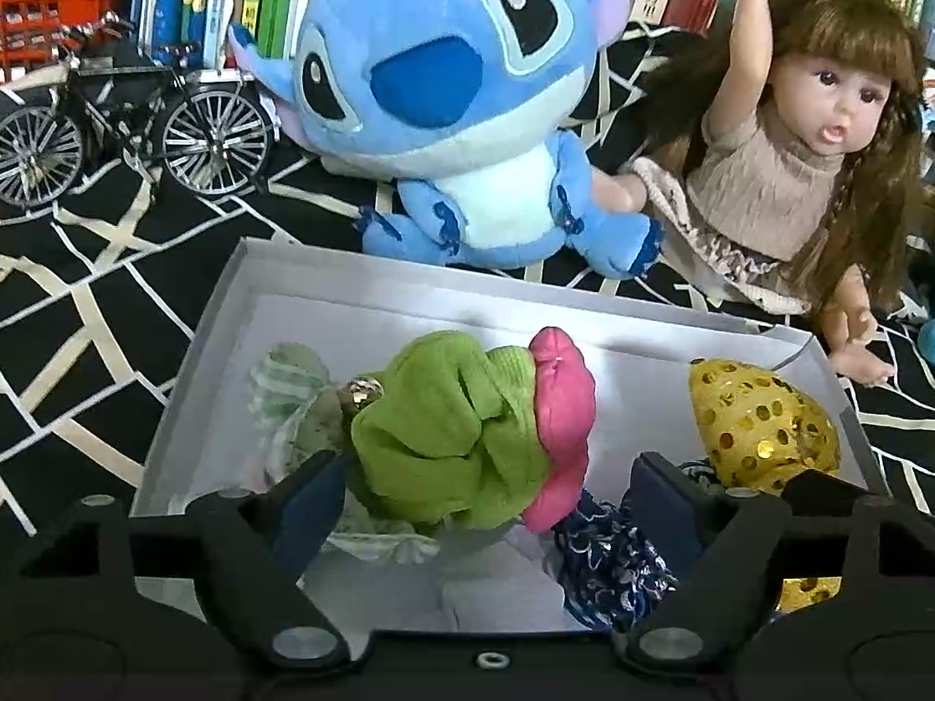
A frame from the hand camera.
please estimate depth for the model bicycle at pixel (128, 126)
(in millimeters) 306 mm
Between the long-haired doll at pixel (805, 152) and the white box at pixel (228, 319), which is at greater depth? the long-haired doll
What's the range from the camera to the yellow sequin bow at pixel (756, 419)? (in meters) 0.21 m
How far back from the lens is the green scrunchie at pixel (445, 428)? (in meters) 0.16 m
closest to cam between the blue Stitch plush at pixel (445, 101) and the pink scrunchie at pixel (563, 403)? the pink scrunchie
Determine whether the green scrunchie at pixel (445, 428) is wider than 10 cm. no
